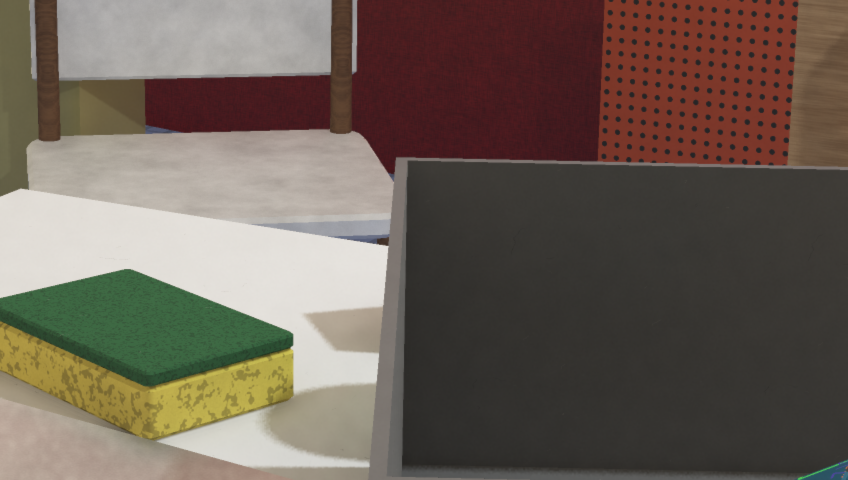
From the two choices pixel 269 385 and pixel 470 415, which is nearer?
pixel 470 415

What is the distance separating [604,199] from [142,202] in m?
1.847

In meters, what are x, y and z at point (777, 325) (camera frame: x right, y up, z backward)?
(0.129, -0.031, -0.816)

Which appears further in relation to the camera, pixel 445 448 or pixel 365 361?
pixel 365 361

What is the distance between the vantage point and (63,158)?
2.793 metres

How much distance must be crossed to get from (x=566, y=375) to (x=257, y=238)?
33.2cm

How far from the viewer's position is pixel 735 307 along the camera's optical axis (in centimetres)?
81.4

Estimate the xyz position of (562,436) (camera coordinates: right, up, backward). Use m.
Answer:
(0.051, -0.073, -0.829)

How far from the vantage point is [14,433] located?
0.831 meters

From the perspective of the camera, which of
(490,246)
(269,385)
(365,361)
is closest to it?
(490,246)

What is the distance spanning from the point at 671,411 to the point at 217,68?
2.124m

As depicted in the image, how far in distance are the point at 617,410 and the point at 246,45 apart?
211.8cm

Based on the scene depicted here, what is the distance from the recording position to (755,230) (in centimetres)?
80.6

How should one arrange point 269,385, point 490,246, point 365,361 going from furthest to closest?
point 365,361
point 269,385
point 490,246

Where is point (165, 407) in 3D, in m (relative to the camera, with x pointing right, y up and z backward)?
(-0.099, -0.064, -0.856)

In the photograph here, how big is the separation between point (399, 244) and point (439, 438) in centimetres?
15.0

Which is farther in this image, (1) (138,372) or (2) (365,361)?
(2) (365,361)

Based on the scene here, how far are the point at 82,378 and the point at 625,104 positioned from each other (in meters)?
2.970

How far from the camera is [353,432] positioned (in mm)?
871

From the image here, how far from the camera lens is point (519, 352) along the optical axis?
820mm

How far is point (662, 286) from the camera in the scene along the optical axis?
2.664ft

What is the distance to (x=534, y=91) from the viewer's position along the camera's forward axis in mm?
4292

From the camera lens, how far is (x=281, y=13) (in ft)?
9.497
